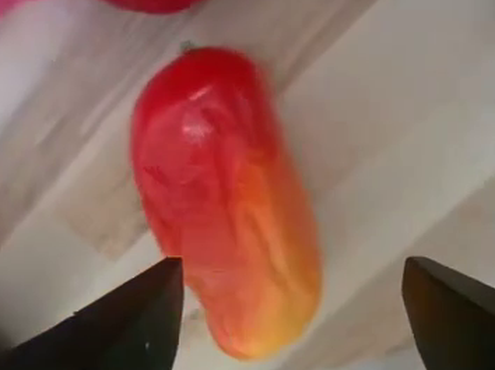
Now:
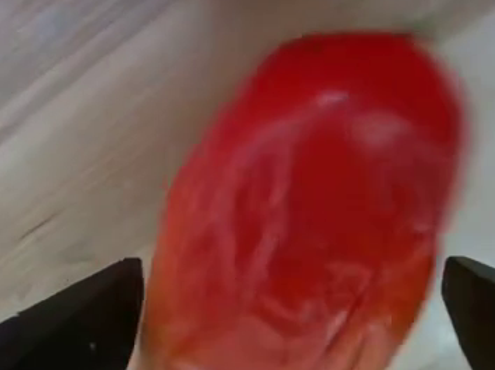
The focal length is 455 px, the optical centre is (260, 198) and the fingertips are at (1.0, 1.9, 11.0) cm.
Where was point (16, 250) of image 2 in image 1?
[107, 206]
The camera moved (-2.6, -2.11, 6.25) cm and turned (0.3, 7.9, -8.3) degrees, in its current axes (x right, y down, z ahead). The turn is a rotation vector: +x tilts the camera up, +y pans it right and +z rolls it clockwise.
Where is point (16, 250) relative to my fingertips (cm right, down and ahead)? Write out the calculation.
In image 1: (107, 206)
Lens distortion: small
Without the rotation = (107, 206) rotated by (-0.3, -7.9, 8.3) degrees = (34, 181)
Parallax in y = 181 - 250 = -69 px
Pixels from centre = 181 - 198 = -17 px
Depth = (focal length × move down - pixels from centre × move ahead) / parallax = (455 × (-2.11) - (-17) × 6.25) / (-69) = (-960.05 - (-106.25)) / (-69) = -853.8 / (-69) = 12.4 cm
Right of the camera = (x - centre x) × depth / focal length = (16 - 260) × 12.4 / 455 = -6.6 cm
Down from the camera = (y - centre y) × depth / focal length = (250 - 198) × 12.4 / 455 = 1.4 cm
Offset = (right, down, depth) - fingertips = (-6.6, 1.4, 12.4) - (1.0, 1.9, 11.0) = (-7.6, -0.5, 1.4) cm
Would closing now pinch that exact spot? no
